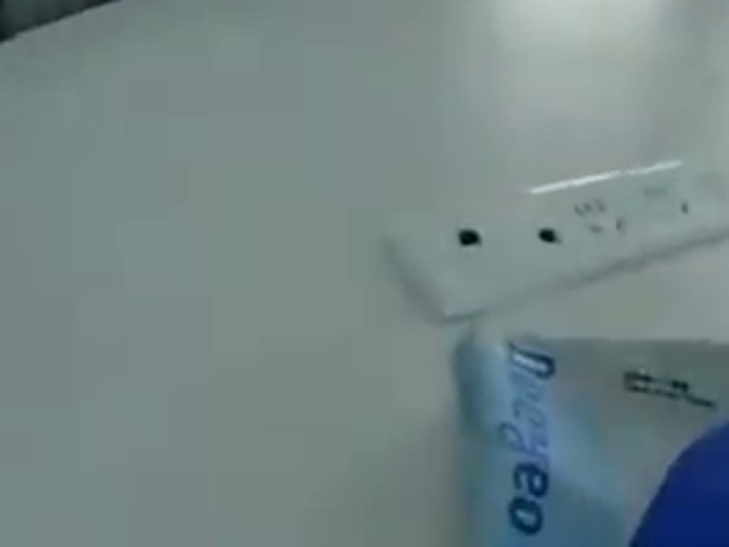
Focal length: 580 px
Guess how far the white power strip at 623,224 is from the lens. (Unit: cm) 22.4 centimetres.
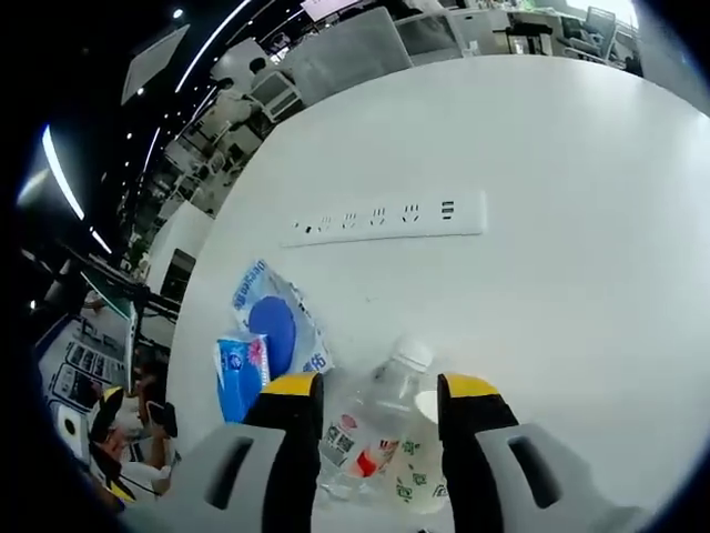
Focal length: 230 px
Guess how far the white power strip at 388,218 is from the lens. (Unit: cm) 27.7 centimetres.
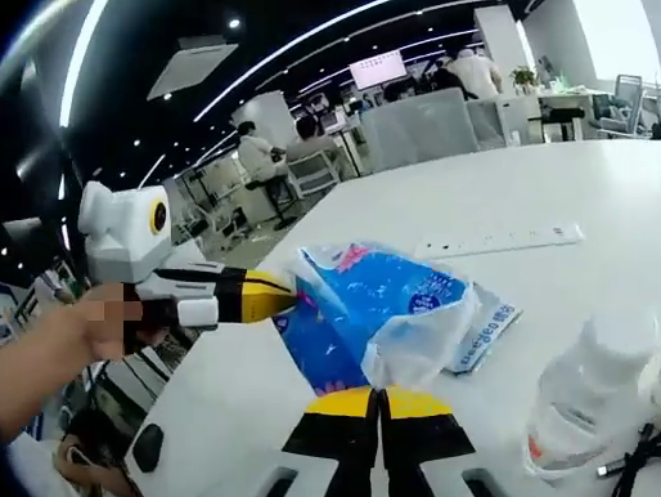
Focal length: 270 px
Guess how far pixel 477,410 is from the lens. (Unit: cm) 19.4 centimetres.
